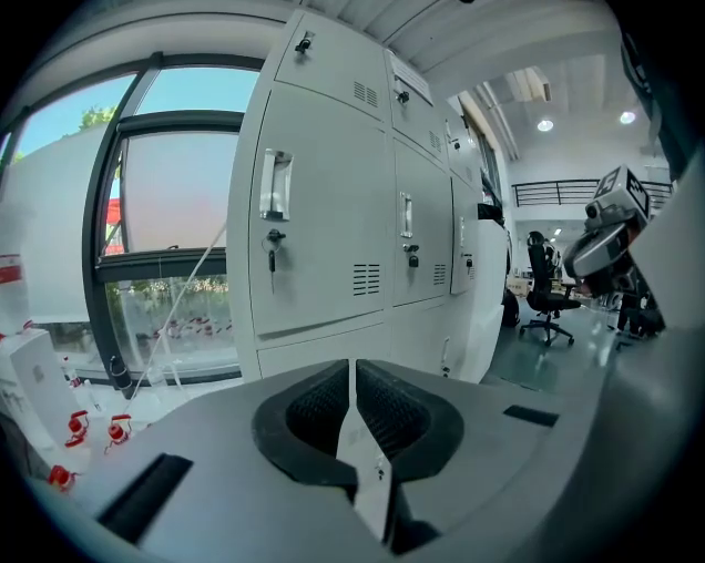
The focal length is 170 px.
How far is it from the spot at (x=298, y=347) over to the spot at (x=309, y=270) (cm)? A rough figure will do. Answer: 13
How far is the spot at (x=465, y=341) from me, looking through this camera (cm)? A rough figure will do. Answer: 72
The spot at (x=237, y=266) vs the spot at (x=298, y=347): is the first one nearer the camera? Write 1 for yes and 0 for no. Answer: 1
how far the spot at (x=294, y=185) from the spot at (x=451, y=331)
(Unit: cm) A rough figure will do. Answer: 71
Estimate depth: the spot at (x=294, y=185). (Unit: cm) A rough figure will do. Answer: 23
